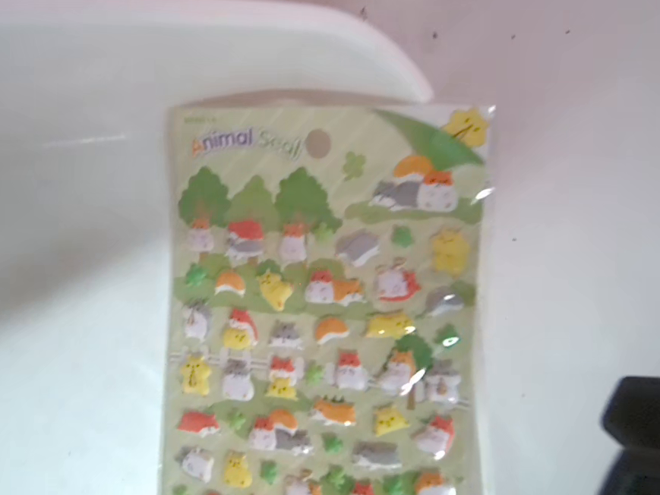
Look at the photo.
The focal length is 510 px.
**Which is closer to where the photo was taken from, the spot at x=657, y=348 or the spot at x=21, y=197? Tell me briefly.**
Going with the spot at x=21, y=197.

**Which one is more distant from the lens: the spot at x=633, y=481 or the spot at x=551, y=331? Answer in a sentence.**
The spot at x=551, y=331 sits farther back.

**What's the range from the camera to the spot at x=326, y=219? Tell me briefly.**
Close to 6.0 in.

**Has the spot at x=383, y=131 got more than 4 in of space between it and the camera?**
yes

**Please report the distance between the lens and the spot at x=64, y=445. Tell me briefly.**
Maybe 5.8 in.

